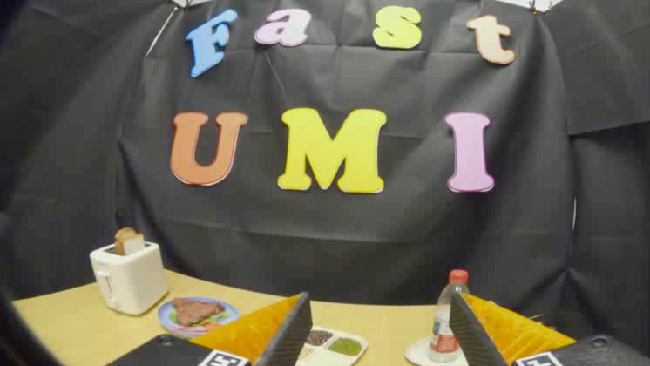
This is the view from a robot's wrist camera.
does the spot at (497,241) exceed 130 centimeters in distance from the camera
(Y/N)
N
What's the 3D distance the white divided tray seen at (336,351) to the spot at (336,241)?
Looks like 46.3 centimeters.
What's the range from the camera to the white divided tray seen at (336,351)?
Somewhere near 45.8 centimeters.
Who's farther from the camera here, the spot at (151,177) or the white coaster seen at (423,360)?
The spot at (151,177).
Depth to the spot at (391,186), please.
About 88.4 centimeters from the camera.
